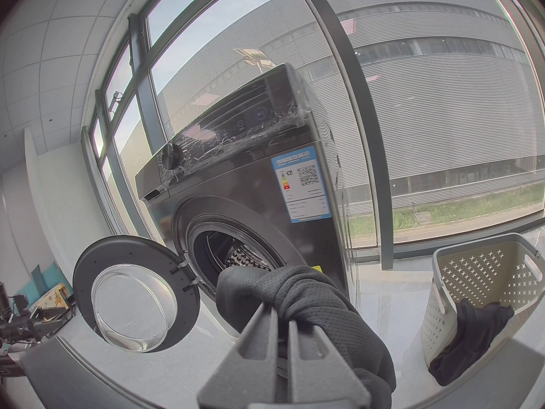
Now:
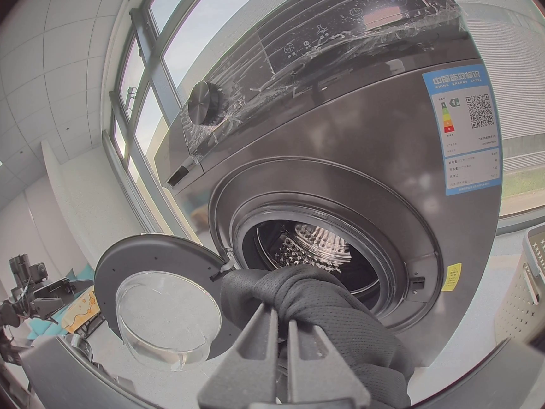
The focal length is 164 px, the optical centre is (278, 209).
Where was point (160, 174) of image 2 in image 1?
[137, 187]
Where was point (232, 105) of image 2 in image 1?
[185, 163]
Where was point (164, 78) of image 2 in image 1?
[149, 90]
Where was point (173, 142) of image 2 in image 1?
[149, 170]
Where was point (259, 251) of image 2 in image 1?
[208, 253]
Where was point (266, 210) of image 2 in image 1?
[206, 224]
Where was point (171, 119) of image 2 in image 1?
[149, 130]
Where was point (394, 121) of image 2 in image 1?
[260, 184]
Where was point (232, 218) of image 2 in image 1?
[187, 228]
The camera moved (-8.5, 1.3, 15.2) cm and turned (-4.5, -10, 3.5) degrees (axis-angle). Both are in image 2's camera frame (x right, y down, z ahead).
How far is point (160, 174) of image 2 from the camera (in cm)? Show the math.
In image 1: (137, 187)
Lens distortion: too large to triangulate
Depth ≈ 35.6 cm
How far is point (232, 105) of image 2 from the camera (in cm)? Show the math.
In image 1: (185, 163)
Lens distortion: too large to triangulate
Depth ≈ 16.9 cm
